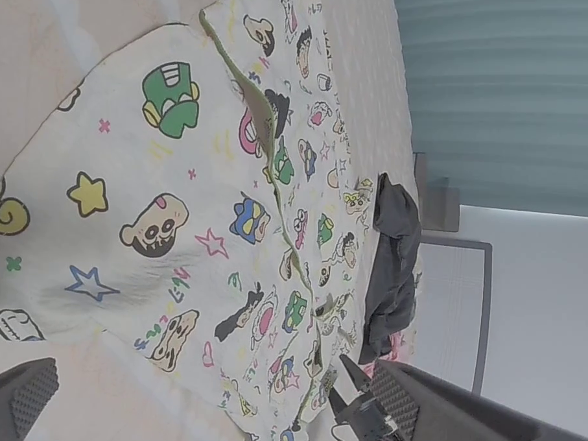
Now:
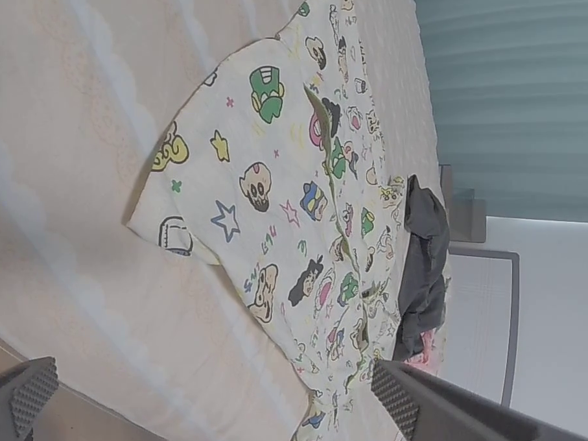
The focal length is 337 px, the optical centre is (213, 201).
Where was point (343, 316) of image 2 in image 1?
[291, 343]
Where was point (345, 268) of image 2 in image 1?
[291, 288]
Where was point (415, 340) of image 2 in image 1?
[382, 342]
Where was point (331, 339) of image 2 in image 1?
[275, 370]
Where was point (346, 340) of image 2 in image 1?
[297, 367]
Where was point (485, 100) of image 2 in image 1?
[463, 89]
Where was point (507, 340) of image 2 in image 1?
[478, 332]
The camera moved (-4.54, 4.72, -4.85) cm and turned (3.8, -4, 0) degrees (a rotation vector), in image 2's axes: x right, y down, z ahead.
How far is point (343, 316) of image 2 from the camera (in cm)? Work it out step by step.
Match in image 1: (291, 343)
Lens distortion: too large to triangulate
Depth by eye ≈ 44.6 cm
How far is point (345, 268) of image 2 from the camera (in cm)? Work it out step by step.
Match in image 1: (291, 288)
Lens distortion: too large to triangulate
Depth by eye ≈ 43.1 cm
